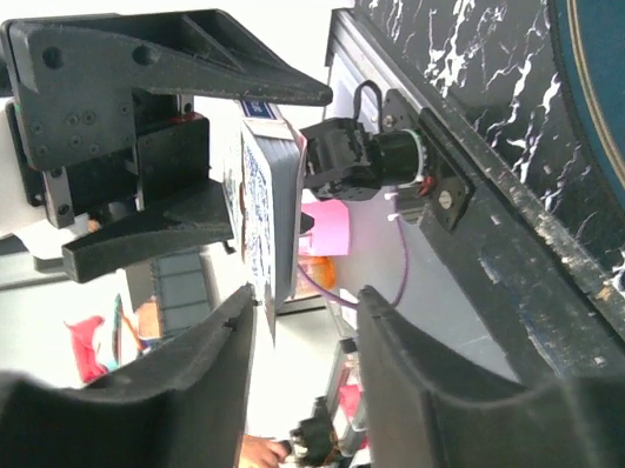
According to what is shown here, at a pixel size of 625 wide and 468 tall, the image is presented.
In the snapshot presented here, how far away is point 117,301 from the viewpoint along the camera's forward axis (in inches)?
104.48

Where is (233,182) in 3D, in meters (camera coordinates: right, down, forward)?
(-0.037, -0.024, 0.218)

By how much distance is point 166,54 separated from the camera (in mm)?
183

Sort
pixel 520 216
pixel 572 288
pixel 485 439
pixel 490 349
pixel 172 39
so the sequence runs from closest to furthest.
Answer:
pixel 485 439, pixel 172 39, pixel 572 288, pixel 520 216, pixel 490 349

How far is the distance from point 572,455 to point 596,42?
351 millimetres

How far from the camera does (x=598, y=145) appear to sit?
1.039 feet

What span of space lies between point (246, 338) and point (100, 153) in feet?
0.434

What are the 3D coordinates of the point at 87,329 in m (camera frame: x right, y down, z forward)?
(-1.261, 0.538, 2.568)

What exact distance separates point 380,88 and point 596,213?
0.312m

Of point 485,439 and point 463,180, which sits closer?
point 485,439

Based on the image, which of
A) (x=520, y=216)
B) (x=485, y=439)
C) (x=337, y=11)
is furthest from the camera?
(x=337, y=11)

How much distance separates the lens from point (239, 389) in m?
0.111

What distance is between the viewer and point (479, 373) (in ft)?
0.259

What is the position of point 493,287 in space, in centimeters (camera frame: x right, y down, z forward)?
(18.0, 5.3, 45.9)

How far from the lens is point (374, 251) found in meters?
0.727

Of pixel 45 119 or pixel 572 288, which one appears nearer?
pixel 45 119

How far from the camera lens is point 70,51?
0.558 feet

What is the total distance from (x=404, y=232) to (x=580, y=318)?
0.279 metres

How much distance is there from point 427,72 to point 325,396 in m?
0.802

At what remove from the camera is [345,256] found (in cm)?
86.6

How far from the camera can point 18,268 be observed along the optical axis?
2955 mm

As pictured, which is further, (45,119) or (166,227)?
(166,227)

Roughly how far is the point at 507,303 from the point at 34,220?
398 millimetres
